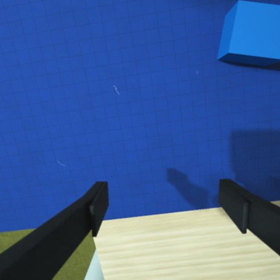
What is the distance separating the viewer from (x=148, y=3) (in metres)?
0.197

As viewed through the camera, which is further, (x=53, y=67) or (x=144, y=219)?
(x=144, y=219)

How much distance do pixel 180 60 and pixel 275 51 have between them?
3.58 inches

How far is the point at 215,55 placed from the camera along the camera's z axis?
7.97 inches

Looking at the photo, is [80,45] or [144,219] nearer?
[80,45]

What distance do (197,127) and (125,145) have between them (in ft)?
0.296

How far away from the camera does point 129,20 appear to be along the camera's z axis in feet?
0.662

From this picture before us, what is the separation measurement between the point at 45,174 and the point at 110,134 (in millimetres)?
102

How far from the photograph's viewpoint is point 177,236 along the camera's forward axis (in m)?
0.253

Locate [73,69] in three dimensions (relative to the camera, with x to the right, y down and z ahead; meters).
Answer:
(-0.076, -0.080, 0.216)

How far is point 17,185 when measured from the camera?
0.251m

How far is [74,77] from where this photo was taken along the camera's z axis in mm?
218

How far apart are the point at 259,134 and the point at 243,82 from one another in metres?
0.064

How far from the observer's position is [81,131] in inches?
9.07

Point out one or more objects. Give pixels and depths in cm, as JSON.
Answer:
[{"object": "block", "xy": [256, 33], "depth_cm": 16.7}]

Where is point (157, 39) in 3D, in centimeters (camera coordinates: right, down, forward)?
(2.0, -11.1, 20.4)

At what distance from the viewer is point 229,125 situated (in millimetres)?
217
